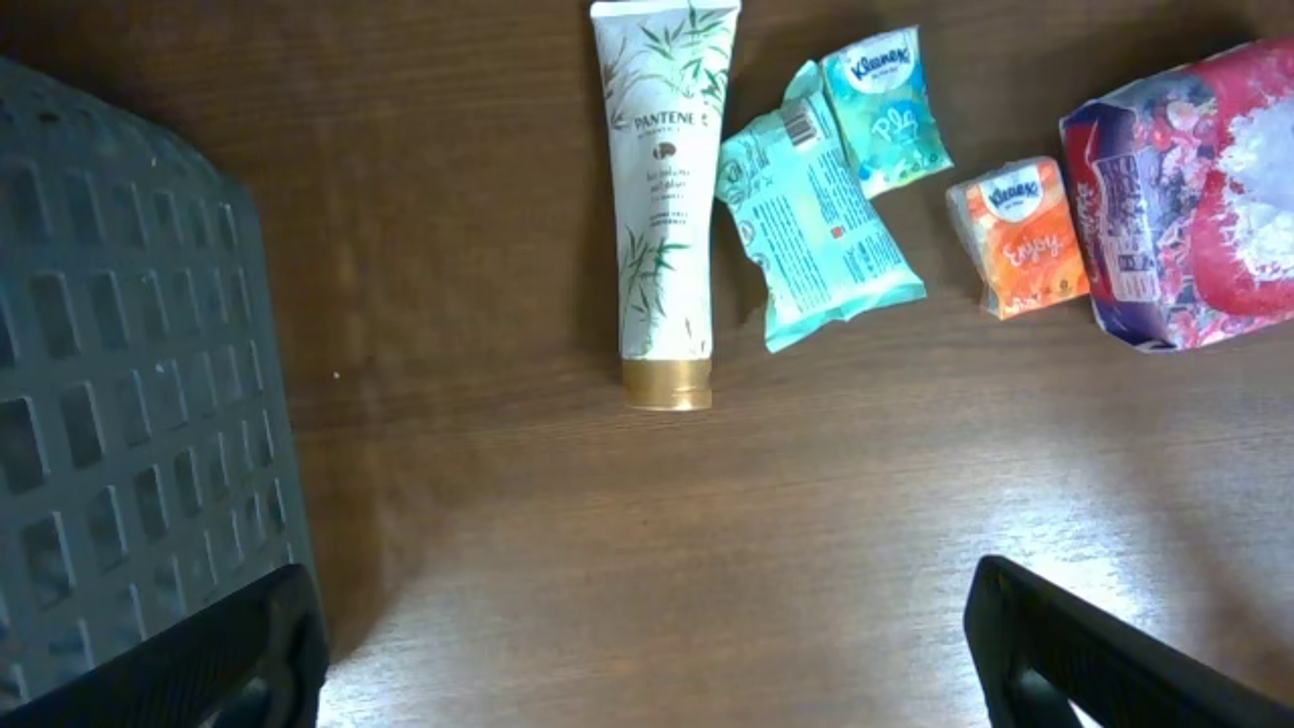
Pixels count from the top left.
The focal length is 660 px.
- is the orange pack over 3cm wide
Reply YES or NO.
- YES
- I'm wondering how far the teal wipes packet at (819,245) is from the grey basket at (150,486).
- The distance from the grey basket at (150,486) to the teal wipes packet at (819,245) is 30cm.
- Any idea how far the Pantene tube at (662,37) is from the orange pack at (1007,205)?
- The straight-line distance between the Pantene tube at (662,37) and the orange pack at (1007,205) is 20cm.
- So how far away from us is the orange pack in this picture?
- The distance between the camera and the orange pack comes out to 34cm.
